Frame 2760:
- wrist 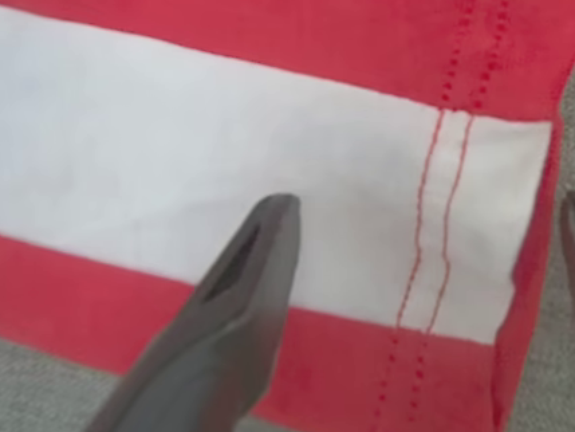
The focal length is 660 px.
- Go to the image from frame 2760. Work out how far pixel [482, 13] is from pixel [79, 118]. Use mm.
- Approximately 70 millimetres
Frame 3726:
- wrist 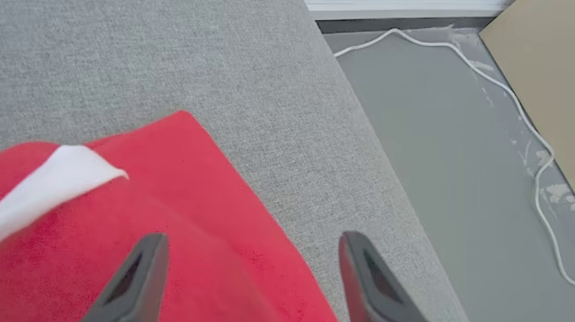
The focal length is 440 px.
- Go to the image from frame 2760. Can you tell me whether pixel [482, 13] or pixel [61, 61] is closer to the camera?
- Pixel [482, 13]
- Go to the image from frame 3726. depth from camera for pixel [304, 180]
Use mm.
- Approximately 251 millimetres
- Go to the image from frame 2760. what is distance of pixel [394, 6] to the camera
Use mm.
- Approximately 105 millimetres
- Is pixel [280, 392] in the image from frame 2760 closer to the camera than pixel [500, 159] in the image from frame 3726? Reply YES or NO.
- YES
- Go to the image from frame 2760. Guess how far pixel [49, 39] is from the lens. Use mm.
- Approximately 123 millimetres
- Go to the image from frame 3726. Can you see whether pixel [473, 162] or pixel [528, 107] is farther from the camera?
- Pixel [528, 107]
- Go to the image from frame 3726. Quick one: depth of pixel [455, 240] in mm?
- Approximately 745 millimetres
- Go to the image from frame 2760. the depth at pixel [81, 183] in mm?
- Approximately 119 millimetres
